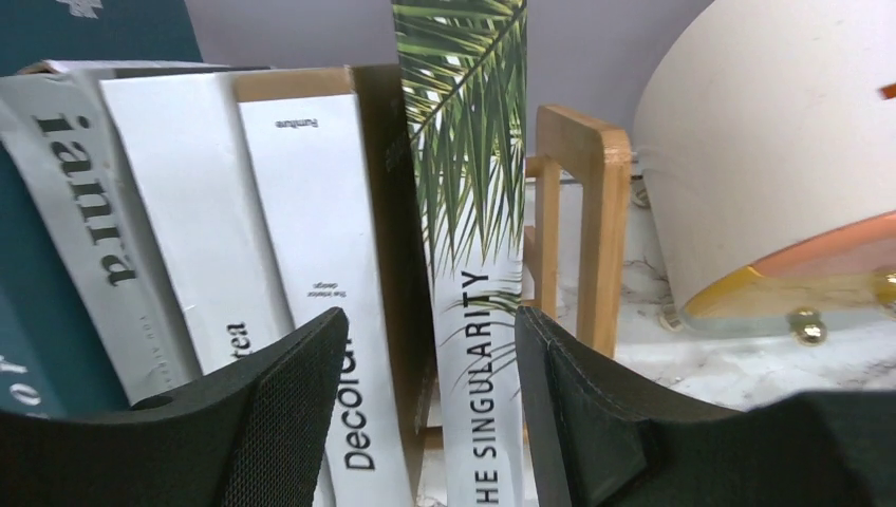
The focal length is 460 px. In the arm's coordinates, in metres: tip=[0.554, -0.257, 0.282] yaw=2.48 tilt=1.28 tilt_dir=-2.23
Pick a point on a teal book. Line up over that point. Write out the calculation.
Teal book: at (57, 375)
Spot straight below the gripper: (434, 340)
Error right in the image ≈ -0.150 m
Error up in the image ≈ -0.013 m
Image right, in the arm's axes = (cos(yaw), sin(yaw)) = (cos(2.48), sin(2.48)) = (-0.789, 0.614)
Image up, in the arm's axes = (-sin(yaw), cos(yaw)) = (-0.614, -0.789)
Move = error right · image right + error up · image up = -0.150 · (-0.789, 0.614) + (-0.013) · (-0.614, -0.789) = (0.126, -0.082) m
New position = tip + move = (0.554, -0.257) + (0.126, -0.082) = (0.680, -0.339) m
Distance to move = √(0.126² + (-0.082)²) = 0.150 m
Lined up before the move (within 0.02 m)? 0.150 ≥ 0.02, so no
